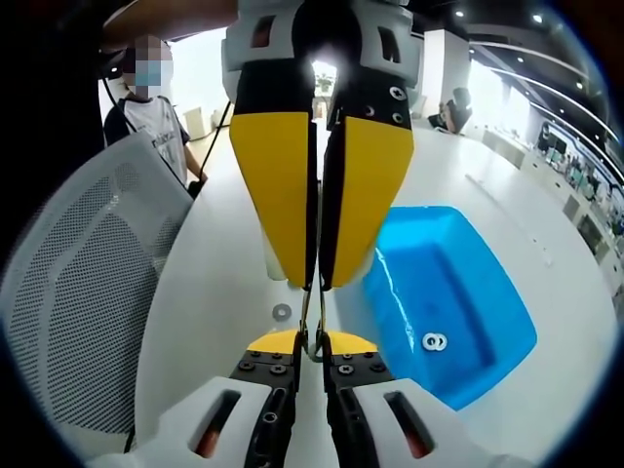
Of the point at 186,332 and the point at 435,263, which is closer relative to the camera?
the point at 186,332

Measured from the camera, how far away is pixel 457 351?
12.3 cm

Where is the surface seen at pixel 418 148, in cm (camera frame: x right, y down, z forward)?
(29.0, -25.0, 48.5)

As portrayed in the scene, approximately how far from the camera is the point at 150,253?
0.671 feet

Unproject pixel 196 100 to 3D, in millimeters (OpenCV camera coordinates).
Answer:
(-2240, -2591, 2765)

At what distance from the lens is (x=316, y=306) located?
166mm

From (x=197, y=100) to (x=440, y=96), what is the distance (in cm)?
438.3

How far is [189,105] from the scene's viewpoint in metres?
2.760

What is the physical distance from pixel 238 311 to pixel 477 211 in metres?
0.382

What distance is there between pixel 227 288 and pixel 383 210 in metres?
0.169

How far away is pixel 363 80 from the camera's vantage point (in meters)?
0.047

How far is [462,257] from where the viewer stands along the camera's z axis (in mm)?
172

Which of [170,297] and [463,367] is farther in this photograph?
[170,297]

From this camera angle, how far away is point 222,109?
3.163m

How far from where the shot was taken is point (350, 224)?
0.170 ft

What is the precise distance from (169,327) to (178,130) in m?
0.840

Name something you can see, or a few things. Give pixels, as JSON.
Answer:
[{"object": "thin metal tweezers", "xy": [321, 314]}]

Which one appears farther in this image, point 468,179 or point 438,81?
point 438,81
